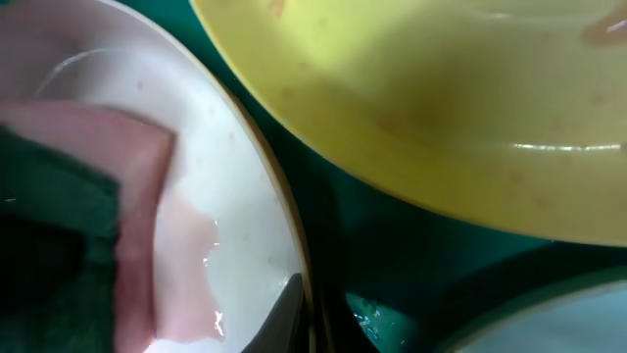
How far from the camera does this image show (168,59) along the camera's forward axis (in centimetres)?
10.8

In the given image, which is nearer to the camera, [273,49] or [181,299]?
[273,49]

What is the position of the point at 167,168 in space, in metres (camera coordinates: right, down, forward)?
(-0.053, -0.003, 0.117)

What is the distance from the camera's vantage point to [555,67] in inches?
2.93

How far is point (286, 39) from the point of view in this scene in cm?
9.5

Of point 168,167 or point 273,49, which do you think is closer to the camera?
point 273,49

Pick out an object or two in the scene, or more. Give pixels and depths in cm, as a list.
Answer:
- yellow-green plate (441, 98): 8.4 cm

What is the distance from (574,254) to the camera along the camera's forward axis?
0.08 m

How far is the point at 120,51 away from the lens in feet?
0.38

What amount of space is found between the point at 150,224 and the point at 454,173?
108mm

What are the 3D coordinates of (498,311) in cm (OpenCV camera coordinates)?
(5.2, 3.8, 8.8)

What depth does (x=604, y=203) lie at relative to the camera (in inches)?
2.69

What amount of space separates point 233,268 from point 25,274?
62 millimetres

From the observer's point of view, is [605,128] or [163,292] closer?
[605,128]

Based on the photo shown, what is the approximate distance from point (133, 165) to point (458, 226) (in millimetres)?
111

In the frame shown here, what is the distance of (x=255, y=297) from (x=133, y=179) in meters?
0.06

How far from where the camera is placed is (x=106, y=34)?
0.12m

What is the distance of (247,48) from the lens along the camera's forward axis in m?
0.09
